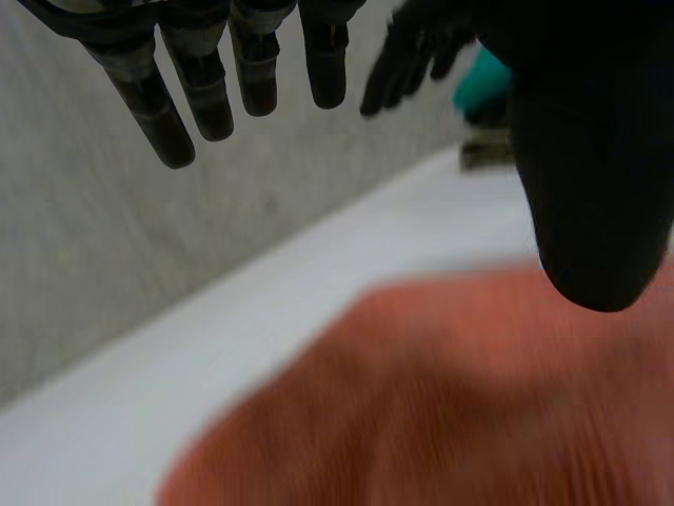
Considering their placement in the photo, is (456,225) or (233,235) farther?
(233,235)

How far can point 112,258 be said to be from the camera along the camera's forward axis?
23.59 inches

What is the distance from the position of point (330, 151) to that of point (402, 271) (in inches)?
17.84

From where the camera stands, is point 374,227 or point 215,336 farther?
point 374,227

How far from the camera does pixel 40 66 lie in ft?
1.777

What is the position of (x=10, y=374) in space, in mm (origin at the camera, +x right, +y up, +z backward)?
(-434, -156, -542)

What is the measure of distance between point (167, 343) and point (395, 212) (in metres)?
0.350

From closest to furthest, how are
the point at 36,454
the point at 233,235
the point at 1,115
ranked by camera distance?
the point at 36,454, the point at 1,115, the point at 233,235

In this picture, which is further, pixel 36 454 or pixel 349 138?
pixel 349 138

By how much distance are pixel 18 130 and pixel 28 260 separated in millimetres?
171

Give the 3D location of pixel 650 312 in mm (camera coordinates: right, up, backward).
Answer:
(165, -30, -217)

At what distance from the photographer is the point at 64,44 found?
0.555 m

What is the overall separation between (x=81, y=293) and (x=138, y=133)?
0.246 metres

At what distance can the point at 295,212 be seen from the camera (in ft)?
2.472

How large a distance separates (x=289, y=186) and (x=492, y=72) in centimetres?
37.1

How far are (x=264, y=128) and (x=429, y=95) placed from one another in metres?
0.406

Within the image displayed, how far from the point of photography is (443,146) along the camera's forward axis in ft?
3.096

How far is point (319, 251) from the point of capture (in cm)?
58.2

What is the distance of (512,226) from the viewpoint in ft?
1.274

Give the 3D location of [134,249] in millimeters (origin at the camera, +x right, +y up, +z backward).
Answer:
(-304, 11, -614)

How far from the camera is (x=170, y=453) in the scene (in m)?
0.281

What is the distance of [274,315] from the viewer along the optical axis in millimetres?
426

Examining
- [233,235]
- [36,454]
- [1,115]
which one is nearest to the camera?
[36,454]
